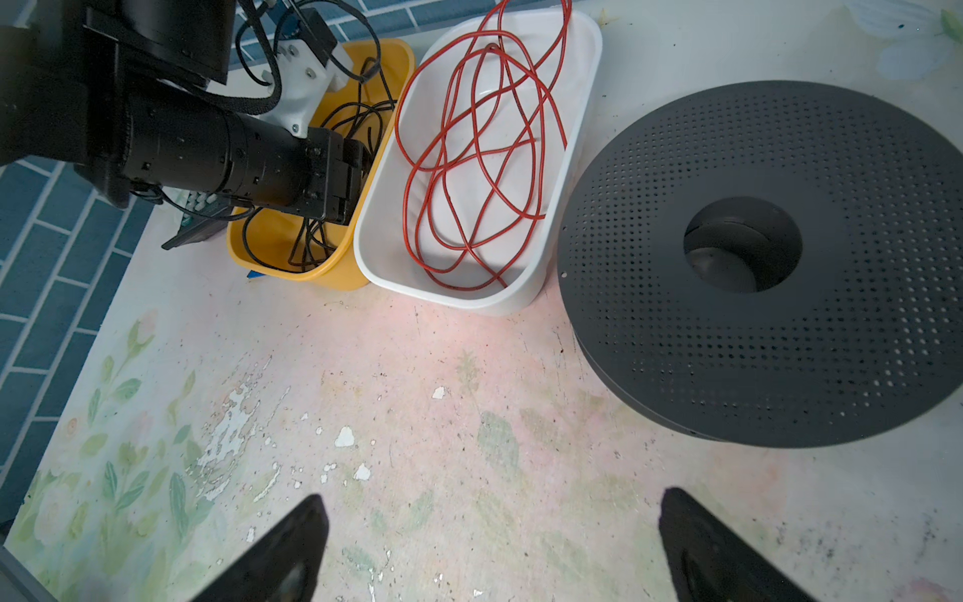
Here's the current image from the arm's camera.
Prompt: Do we move right or left to line up with the white tray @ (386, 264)?
Response: left

Prompt: how far do I still have to push forward to be even with the white tray
Answer in inches. Number only.
Response: 8.8

Prompt: Estimate the left/right move needed to align the gripper with the yellow tub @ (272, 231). Answer in inches.
Response: left 9.4

Prompt: If the end effector travels 8 inches straight along where it's pointed, does it stop short of the yellow tub? True or false?
Response: True.

